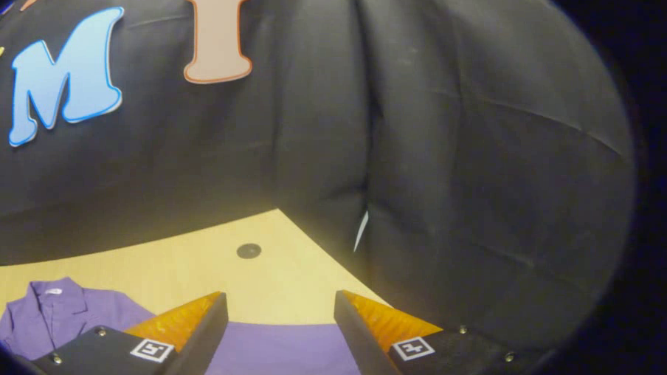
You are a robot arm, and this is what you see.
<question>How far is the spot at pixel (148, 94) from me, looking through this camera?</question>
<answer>In this image, the depth of the spot at pixel (148, 94) is roughly 35.0 centimeters.</answer>
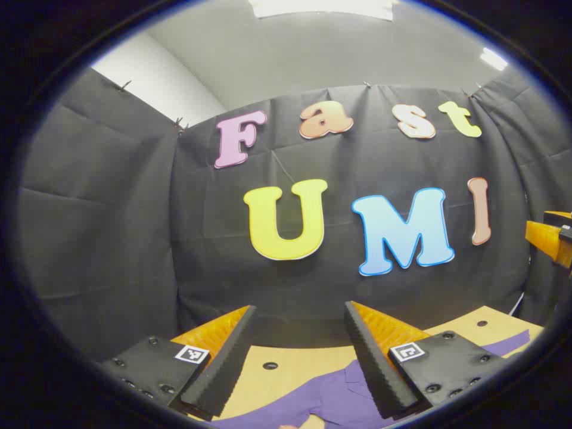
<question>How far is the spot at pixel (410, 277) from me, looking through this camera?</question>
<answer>In this image, the depth of the spot at pixel (410, 277) is roughly 59.3 centimeters.</answer>
